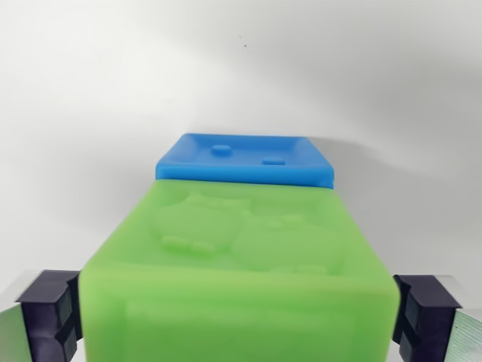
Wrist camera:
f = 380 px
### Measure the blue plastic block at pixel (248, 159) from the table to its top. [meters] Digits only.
0.052

